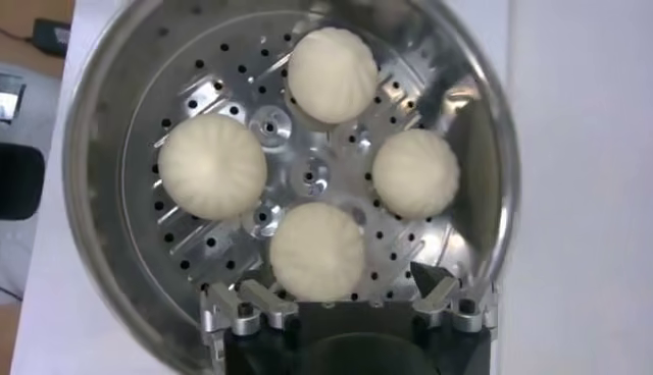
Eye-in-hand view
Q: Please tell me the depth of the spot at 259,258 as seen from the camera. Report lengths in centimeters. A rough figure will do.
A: 26 centimeters
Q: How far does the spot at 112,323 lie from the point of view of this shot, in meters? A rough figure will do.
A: 0.36 meters
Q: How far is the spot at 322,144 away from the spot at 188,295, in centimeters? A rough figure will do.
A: 16 centimeters
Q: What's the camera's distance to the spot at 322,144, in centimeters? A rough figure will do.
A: 29 centimeters
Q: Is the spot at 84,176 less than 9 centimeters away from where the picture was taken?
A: No
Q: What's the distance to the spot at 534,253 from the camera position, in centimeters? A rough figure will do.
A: 49 centimeters
